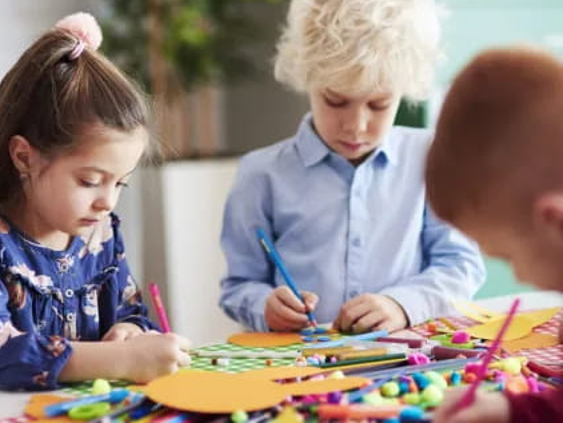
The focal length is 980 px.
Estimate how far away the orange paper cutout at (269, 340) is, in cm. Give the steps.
Opposite edges: (227, 340), (302, 340)
Physical span ≈ 9.7 cm
Span in pixels = 302 - 227 = 75 px
Distance = focal length · physical span / span in pixels = 980 · 9.7 / 75 = 126.7 cm
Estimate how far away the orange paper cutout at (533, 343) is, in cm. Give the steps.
Opposite edges: (502, 345), (557, 337)
Physical span ≈ 6.9 cm
Span in pixels = √((557 - 502)² + (345 - 337)²) = 56 px
Distance = focal length · physical span / span in pixels = 980 · 6.9 / 56 = 120.8 cm
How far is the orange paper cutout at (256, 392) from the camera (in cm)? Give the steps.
Opposite edges: (143, 390), (366, 384)
Physical span ≈ 22.6 cm
Span in pixels = √((366 - 143)² + (390 - 384)²) = 223 px
Distance = focal length · physical span / span in pixels = 980 · 22.6 / 223 = 99.3 cm
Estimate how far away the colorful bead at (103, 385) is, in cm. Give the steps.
Opposite edges: (91, 387), (111, 387)
Physical span ≈ 2.1 cm
Span in pixels = 111 - 91 = 20 px
Distance = focal length · physical span / span in pixels = 980 · 2.1 / 20 = 102.9 cm
